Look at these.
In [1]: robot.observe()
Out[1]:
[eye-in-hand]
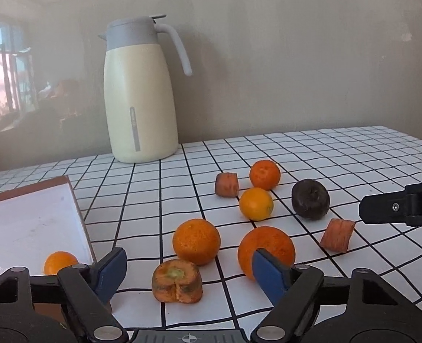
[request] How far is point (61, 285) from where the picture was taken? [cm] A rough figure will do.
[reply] About 8 centimeters from the camera.
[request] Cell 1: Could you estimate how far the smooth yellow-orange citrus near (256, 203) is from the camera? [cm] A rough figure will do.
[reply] Somewhere near 27 centimeters.
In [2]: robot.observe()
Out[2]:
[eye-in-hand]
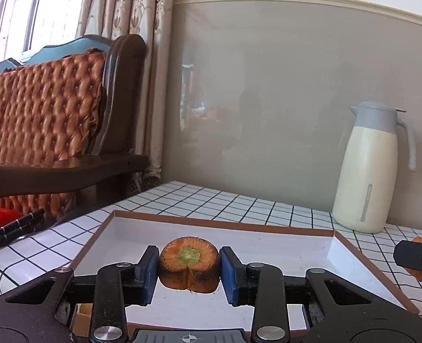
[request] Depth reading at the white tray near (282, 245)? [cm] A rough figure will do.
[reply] 38 centimeters or so.
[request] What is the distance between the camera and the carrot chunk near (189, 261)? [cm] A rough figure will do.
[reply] The depth is 13 centimeters.
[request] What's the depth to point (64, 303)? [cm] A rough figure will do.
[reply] Roughly 7 centimeters.
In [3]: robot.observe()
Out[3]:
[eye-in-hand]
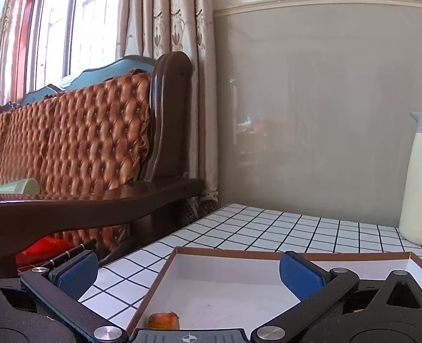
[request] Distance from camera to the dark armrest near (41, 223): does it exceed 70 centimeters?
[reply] no
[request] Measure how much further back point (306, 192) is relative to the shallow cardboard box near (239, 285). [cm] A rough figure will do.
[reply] Point (306, 192) is farther by 35 centimeters.
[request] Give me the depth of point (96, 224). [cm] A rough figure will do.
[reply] Its depth is about 42 centimeters.
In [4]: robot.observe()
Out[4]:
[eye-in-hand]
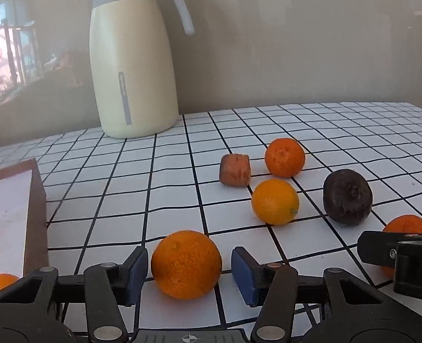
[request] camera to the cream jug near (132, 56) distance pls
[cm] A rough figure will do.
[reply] Somewhere near 36 centimeters.
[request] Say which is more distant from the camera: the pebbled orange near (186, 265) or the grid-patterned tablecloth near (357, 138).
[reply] The more distant is the grid-patterned tablecloth.
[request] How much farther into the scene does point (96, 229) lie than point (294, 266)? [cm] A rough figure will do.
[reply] Roughly 5 centimeters farther from the camera.
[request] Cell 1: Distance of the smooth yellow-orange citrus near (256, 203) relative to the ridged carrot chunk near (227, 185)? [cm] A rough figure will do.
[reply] That's roughly 6 centimeters.
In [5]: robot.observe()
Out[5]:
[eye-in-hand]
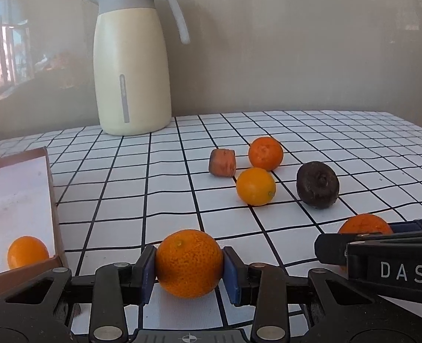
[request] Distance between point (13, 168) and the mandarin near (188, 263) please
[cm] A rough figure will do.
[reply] I'd say 25 centimeters.
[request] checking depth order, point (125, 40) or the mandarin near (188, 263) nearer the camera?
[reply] Pretty sure it's the mandarin near (188, 263).
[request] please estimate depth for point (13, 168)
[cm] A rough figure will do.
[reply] 26 centimeters from the camera.
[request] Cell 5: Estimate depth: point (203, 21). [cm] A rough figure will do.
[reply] 52 centimeters or so.
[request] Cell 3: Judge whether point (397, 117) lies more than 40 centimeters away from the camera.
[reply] yes
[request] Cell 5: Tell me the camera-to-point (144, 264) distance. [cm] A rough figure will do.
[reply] Its depth is about 11 centimeters.
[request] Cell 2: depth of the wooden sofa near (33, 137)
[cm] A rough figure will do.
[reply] Its depth is about 68 centimeters.
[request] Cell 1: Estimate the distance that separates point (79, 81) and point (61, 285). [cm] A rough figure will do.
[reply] 59 centimeters or so.
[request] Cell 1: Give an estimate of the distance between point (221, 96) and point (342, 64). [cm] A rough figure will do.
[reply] I'd say 35 centimeters.
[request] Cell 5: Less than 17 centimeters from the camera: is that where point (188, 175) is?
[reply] no
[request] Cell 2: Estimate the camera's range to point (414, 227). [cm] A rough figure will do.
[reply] It's about 59 centimeters away.
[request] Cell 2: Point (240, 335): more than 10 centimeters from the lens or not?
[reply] no
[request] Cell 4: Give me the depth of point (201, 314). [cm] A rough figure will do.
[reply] I'd say 14 centimeters.
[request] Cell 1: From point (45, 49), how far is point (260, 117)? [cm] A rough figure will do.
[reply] Looks like 54 centimeters.
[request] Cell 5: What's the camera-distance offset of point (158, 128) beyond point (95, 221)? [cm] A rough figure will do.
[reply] That's about 24 centimeters.
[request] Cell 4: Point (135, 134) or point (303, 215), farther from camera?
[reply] point (135, 134)
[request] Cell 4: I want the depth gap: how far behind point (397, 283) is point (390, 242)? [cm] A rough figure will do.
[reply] Estimated 3 centimeters.
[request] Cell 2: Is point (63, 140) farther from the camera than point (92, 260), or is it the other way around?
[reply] Point (63, 140) is further.
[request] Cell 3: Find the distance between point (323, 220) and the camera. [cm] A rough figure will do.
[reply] 60 centimeters.
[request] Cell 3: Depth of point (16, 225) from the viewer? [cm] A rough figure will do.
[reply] 29 centimeters or so.
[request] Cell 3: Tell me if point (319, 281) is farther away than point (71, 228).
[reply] no
